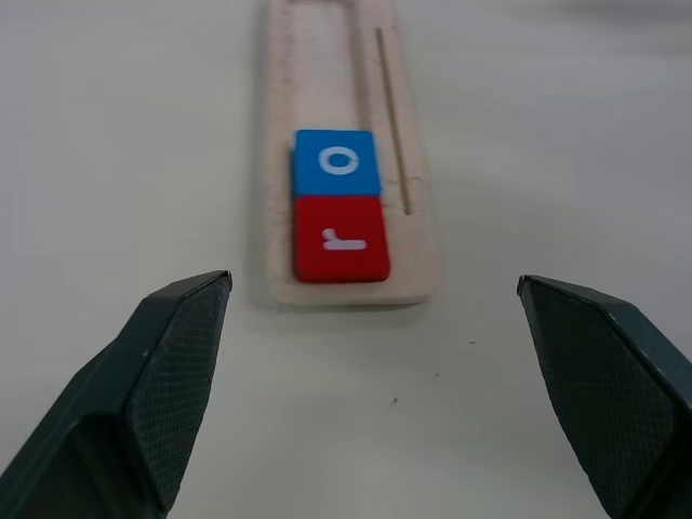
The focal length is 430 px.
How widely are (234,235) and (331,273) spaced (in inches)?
1.79

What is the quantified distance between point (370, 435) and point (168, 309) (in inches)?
3.18

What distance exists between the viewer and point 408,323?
0.494ft

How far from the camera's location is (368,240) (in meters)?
0.15

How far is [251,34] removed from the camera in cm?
20.9

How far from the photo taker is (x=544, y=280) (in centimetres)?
10.0

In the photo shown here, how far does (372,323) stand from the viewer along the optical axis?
15.0 cm

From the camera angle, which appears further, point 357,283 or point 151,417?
point 357,283

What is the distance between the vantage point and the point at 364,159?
6.40 inches

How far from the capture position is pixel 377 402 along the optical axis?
5.29 inches

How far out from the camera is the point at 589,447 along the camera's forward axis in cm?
7.4

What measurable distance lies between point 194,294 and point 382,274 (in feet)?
0.24

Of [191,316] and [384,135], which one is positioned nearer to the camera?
[191,316]

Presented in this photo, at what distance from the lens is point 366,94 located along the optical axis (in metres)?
0.19

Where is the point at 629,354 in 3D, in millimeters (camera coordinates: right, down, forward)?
(43, 14, 64)

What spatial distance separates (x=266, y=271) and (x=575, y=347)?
104 mm

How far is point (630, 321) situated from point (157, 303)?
80 millimetres

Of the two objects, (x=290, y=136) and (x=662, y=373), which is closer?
(x=662, y=373)

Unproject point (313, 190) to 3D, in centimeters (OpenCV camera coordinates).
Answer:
(-1.2, -2.5, 15.3)

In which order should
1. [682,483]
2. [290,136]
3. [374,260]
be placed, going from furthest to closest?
1. [290,136]
2. [374,260]
3. [682,483]

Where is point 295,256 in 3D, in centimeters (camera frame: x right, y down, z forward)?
(-1.7, -0.1, 14.6)

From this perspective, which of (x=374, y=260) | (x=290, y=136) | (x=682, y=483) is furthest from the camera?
(x=290, y=136)

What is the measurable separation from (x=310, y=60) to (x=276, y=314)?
125 millimetres
